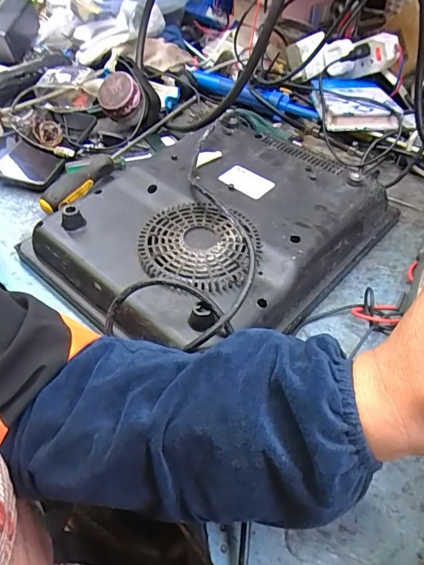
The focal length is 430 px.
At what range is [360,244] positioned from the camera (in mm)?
479

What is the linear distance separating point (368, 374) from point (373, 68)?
1.882 feet

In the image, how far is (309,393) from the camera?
0.699 feet

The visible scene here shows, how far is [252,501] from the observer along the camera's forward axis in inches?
9.35

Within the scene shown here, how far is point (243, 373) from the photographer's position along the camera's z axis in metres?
0.241

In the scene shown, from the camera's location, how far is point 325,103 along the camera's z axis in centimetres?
61.0

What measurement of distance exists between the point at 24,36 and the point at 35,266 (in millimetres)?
548

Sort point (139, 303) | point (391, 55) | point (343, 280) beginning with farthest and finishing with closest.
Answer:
point (391, 55), point (343, 280), point (139, 303)

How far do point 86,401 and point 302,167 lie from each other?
37.0cm

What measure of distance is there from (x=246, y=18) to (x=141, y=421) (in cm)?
72.5

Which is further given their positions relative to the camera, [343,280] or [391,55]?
[391,55]

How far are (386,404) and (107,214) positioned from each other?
1.139ft

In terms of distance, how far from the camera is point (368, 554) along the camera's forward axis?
0.293 metres

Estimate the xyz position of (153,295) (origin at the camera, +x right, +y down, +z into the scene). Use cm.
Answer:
(-5.3, 1.1, 38.4)

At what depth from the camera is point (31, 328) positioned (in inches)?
11.65

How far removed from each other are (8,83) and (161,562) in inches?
28.41

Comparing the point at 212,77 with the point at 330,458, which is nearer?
the point at 330,458

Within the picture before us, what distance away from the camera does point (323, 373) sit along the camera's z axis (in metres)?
0.221

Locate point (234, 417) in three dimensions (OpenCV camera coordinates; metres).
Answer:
(0.012, 0.072, 0.228)

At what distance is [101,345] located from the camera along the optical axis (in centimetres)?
29.9

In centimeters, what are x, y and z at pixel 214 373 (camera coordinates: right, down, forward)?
(0.2, 5.3, 25.0)

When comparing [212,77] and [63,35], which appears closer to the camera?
[212,77]

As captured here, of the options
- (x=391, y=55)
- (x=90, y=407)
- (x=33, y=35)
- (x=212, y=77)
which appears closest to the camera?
(x=90, y=407)
